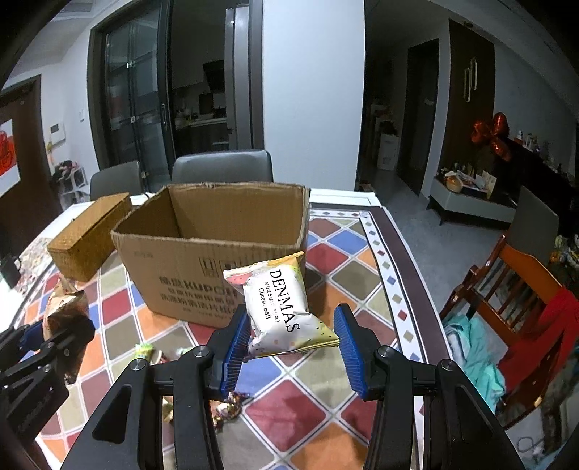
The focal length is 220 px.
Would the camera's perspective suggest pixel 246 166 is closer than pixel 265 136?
Yes

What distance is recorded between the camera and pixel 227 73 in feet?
3.861

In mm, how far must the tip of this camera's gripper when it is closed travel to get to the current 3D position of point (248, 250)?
76

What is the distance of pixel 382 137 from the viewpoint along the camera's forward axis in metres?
2.904

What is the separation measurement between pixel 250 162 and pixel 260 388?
0.643 m

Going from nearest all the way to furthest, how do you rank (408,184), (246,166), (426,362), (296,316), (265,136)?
1. (296,316)
2. (426,362)
3. (246,166)
4. (265,136)
5. (408,184)

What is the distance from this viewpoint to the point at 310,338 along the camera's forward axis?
0.098 meters

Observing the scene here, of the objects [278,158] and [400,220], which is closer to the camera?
[278,158]

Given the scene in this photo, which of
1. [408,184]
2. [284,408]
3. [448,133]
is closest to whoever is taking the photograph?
[284,408]

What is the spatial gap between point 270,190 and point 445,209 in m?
2.175

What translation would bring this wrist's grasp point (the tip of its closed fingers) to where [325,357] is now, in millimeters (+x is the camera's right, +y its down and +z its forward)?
(40, 100, 127)

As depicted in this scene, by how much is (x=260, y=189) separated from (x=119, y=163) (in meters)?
2.025

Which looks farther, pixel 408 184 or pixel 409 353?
pixel 408 184

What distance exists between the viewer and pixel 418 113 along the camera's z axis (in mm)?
2262

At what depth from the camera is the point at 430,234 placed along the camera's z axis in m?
1.801

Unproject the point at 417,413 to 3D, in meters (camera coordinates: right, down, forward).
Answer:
(0.147, 0.195, 0.179)

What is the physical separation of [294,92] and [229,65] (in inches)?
23.77

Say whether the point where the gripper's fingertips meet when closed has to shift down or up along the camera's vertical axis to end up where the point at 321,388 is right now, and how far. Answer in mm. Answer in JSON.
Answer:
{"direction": "down", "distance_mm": 125}

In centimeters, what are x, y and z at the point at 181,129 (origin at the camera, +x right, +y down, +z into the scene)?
(-177.5, -189.8, 287.2)

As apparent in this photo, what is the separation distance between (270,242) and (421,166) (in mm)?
2798

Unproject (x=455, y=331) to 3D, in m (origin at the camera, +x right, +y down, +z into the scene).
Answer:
(0.388, 0.196, 0.401)

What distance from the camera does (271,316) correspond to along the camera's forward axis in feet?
0.325

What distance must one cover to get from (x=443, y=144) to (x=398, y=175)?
1344mm

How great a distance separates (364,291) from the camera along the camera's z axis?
13.45 inches

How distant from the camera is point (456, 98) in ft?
4.545

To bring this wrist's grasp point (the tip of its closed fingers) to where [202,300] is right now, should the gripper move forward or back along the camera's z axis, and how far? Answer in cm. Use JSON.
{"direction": "forward", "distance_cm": 11.2}

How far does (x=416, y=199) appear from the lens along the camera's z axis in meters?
2.414
